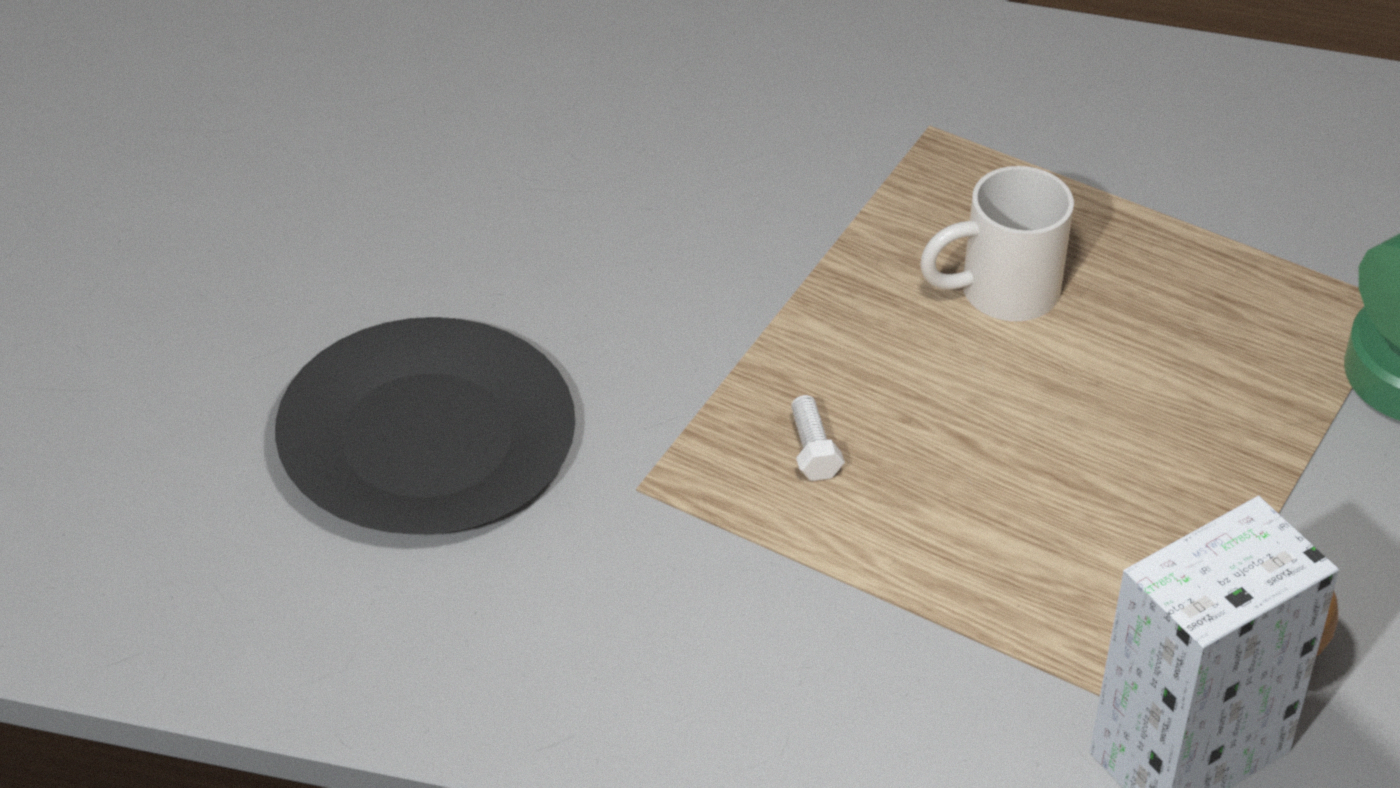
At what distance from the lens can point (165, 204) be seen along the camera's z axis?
6.390ft

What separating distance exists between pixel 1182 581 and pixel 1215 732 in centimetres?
10.1

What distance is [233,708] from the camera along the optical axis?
5.404 feet

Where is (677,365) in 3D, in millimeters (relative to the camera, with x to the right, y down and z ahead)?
(-15, -19, 1847)

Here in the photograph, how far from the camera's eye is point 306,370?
5.963 feet

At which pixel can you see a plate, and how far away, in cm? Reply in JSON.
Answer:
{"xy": [425, 425], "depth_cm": 180.1}

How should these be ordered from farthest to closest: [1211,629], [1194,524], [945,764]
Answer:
[1194,524] → [945,764] → [1211,629]

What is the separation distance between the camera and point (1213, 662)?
150.0 centimetres

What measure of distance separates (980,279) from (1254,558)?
395 mm

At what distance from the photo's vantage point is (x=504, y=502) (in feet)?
5.719

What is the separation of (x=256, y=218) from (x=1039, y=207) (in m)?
0.531

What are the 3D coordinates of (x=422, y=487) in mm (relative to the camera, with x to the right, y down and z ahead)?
(-172, 58, 1764)

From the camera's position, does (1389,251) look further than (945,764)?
Yes

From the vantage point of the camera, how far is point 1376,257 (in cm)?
176.9

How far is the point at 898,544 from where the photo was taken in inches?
68.50

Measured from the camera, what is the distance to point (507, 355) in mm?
1834

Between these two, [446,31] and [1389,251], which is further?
[446,31]

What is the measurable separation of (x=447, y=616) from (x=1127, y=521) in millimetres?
423

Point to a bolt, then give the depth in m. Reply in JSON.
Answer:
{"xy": [815, 442], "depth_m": 1.764}
